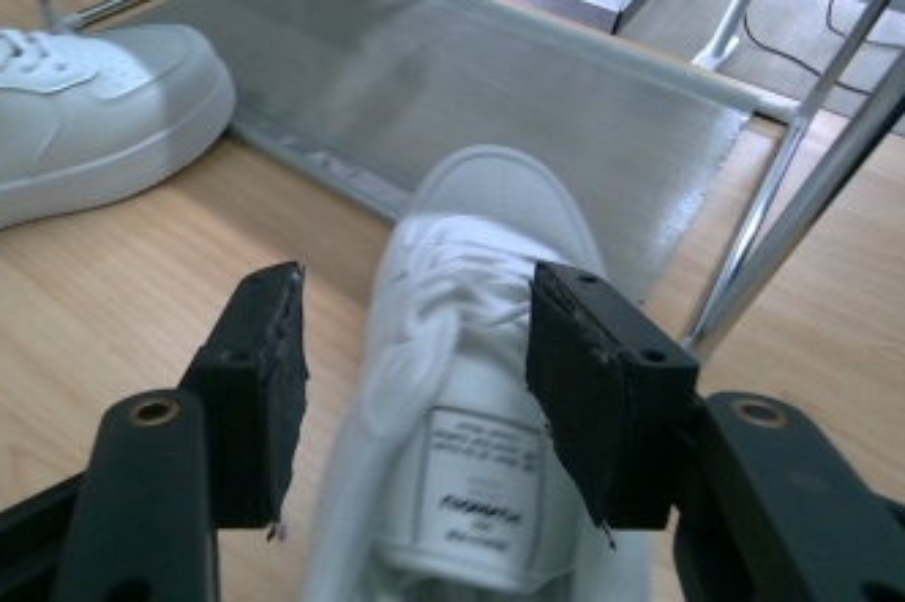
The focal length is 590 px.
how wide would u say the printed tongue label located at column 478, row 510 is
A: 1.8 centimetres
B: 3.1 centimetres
B
